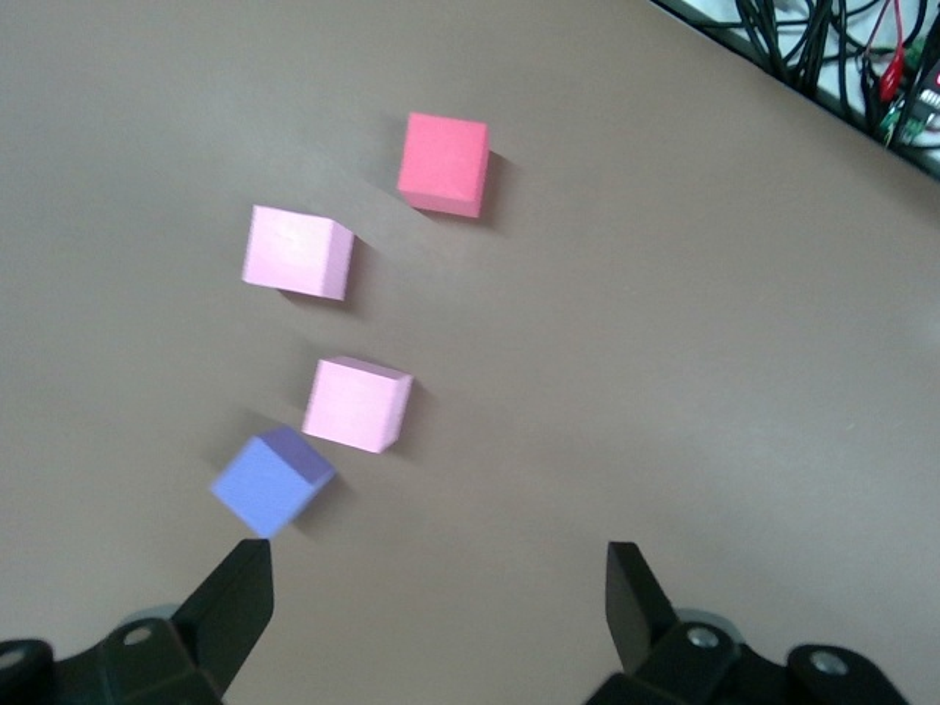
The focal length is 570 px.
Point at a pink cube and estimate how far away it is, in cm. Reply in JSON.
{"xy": [357, 397], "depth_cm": 44.2}
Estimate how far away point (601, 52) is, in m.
0.473
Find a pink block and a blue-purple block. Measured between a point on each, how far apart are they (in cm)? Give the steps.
Pink block: pixel (442, 175), depth ≈ 42.8 cm
Blue-purple block: pixel (279, 473), depth ≈ 44.9 cm
Difference across the image ≈ 26.3 cm
Depth difference = 44.9 - 42.8 = 2.1 cm
Total distance = √(difference across the image² + depth difference²) = √(26.3² + 2.1²) = 26.4 cm
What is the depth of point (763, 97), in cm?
46.6
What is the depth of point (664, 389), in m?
0.483
